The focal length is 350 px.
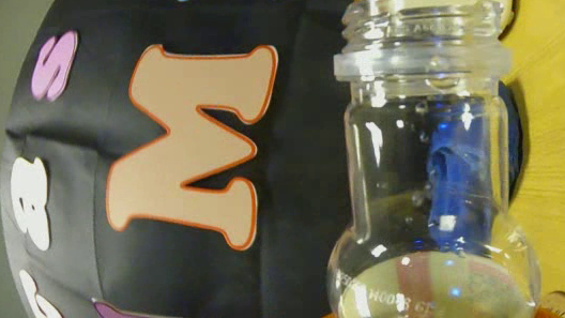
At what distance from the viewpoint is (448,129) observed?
0.238ft

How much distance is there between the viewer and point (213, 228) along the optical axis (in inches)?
22.67

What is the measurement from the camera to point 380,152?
8.0 cm

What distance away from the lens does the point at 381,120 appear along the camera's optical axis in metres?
0.08

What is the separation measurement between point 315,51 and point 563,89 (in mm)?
412

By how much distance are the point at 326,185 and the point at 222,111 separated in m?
0.23

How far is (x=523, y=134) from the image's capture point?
256 millimetres

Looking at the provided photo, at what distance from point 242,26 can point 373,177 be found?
0.58 metres

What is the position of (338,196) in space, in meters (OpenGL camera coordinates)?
(0.087, -0.066, -0.530)

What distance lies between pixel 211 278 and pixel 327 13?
54.9 centimetres

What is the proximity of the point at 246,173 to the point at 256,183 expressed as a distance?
24mm

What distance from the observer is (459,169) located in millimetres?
74

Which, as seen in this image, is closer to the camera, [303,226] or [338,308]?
[338,308]

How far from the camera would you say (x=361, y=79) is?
0.260 ft

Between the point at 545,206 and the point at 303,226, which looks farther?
the point at 303,226

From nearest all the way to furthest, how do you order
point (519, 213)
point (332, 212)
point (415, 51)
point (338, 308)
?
point (415, 51)
point (338, 308)
point (519, 213)
point (332, 212)

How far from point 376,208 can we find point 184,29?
2.142 ft

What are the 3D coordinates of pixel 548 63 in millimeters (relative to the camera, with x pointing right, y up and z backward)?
(219, 100, -218)

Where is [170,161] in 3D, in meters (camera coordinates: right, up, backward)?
(-0.206, -0.004, -0.598)

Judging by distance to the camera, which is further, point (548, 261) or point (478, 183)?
point (548, 261)

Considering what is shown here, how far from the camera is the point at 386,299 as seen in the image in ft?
0.27

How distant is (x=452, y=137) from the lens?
2.87 inches

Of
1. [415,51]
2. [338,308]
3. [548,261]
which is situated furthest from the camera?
[548,261]
